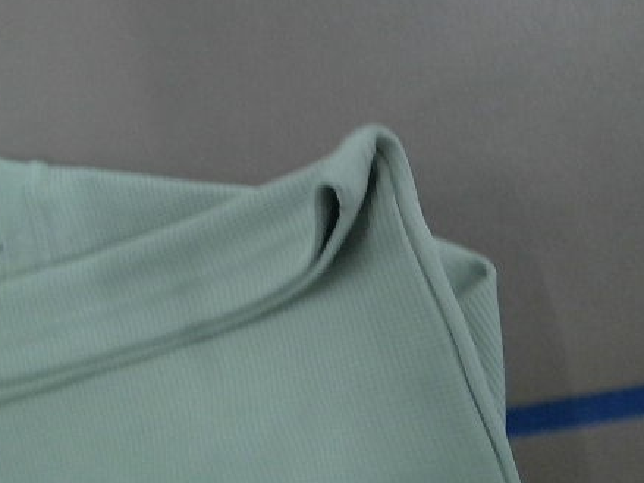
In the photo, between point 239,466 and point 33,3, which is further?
point 33,3

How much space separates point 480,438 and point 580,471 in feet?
0.107

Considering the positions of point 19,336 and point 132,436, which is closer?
point 132,436

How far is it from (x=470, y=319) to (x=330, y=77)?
0.102 m

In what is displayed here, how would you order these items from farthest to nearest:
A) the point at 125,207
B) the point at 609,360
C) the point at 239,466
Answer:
the point at 125,207, the point at 239,466, the point at 609,360

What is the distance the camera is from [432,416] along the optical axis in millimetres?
230

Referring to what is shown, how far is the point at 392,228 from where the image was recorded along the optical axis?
9.37 inches

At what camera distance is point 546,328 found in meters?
0.226

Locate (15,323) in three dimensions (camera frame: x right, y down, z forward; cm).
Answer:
(-12.6, 3.3, 28.2)

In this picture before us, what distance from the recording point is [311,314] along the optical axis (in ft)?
0.802

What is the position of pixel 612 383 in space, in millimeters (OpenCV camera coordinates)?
(93, 46, 220)

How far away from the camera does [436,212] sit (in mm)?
238

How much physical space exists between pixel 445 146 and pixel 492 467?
0.109 meters

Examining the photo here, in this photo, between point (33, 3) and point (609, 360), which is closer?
point (609, 360)

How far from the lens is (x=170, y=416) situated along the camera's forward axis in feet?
0.842

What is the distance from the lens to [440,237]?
0.237 metres

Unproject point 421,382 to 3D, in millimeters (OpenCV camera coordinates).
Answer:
(34, 47, 232)

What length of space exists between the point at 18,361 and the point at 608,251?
229mm

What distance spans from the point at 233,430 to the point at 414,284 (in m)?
0.084

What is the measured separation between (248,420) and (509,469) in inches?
3.57

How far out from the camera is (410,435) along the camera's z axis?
23.1cm

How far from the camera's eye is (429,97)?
0.241 meters

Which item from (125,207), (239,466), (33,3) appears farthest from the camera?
(33,3)
